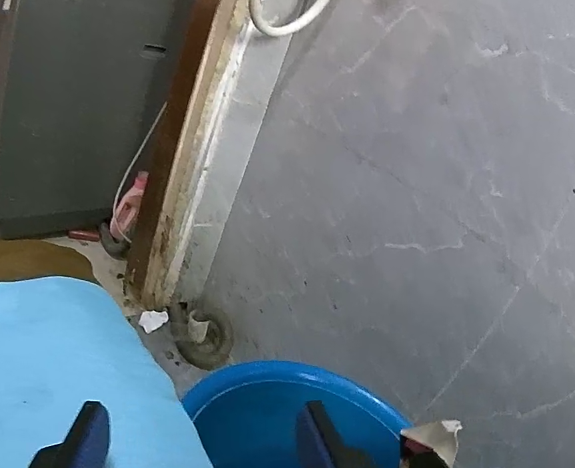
1. From where the camera is, is the grey cabinet at 77,89 the more distant one compared to the grey marbled wall at 497,156?
yes
2. Need the closer of pixel 306,454 and the basin at 264,410 to the camera.
pixel 306,454
3. How far away from the viewer does pixel 471,354 sit? Measure in inches.
22.4 inches
4. Estimate how far from the lens pixel 63,253 is. Measure in inches.
9.5 inches
